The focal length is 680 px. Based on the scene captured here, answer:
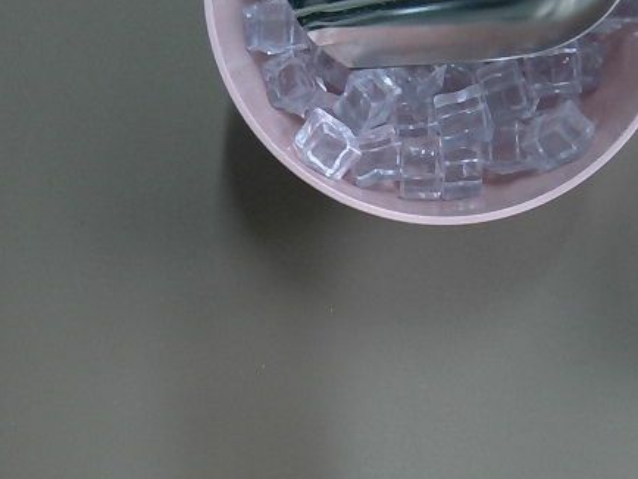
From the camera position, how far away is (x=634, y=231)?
1.197ft

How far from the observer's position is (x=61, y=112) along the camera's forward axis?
0.396m

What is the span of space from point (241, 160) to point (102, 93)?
0.086 m

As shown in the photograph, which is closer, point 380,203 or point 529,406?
point 380,203

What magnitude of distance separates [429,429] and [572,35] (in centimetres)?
21.4

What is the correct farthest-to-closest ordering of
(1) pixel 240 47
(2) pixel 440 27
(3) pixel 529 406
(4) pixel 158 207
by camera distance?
(4) pixel 158 207 > (3) pixel 529 406 > (1) pixel 240 47 > (2) pixel 440 27

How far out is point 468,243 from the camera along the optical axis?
0.372 m

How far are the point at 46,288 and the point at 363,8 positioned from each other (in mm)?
233

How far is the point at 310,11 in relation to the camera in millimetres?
306

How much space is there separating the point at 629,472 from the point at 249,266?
9.48 inches

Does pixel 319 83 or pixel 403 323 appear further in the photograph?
pixel 403 323

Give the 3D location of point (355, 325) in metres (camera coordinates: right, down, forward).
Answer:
(0.020, 0.048, 0.376)

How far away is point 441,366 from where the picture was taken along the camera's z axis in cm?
37.0

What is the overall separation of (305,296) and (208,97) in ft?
0.403

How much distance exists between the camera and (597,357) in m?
0.363

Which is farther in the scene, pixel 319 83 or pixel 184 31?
pixel 184 31

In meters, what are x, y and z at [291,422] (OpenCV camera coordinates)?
(-0.015, 0.102, 0.376)

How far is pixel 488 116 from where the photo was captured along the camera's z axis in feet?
1.045

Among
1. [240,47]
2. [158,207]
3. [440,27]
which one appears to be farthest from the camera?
[158,207]

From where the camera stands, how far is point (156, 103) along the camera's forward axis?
39.1 cm

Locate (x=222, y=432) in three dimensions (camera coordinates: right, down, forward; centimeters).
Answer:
(-5.4, 10.8, 37.9)

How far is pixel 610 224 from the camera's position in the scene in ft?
1.201

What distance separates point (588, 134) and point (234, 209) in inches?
7.49
